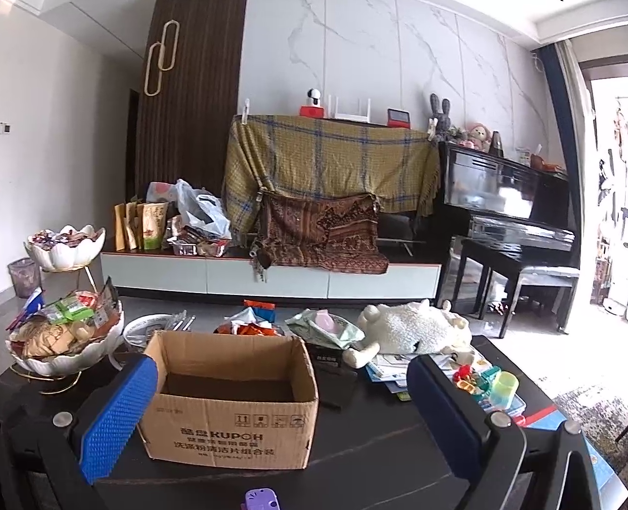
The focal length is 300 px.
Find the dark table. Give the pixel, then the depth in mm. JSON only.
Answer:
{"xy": [387, 483], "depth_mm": 333}

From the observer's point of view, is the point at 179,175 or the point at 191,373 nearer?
the point at 191,373

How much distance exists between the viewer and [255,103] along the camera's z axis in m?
1.686

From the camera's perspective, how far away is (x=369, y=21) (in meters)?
1.611

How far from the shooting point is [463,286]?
2.137m

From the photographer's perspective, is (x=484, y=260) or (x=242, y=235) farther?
(x=484, y=260)

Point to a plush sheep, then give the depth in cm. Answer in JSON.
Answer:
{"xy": [411, 328], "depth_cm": 61.1}

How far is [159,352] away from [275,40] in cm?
198.1

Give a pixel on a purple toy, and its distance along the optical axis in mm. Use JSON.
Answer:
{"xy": [262, 508], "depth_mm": 261}

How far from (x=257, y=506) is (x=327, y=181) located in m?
1.598

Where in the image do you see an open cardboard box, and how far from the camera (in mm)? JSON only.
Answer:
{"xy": [233, 413], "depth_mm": 300}

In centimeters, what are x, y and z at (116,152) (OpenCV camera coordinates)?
(-250.0, -136.9, 306.3)

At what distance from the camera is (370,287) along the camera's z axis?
5.320ft

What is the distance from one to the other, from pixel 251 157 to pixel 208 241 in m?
0.533

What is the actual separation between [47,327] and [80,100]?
308.3 cm

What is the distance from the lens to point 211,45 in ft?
4.977

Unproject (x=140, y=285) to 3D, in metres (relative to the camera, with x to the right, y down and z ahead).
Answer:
(-0.973, 0.165, 1.475)

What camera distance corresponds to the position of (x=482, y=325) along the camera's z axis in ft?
5.875

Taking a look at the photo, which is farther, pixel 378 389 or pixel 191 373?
pixel 378 389

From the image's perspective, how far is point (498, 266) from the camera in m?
1.722

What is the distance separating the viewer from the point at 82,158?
234.5 centimetres
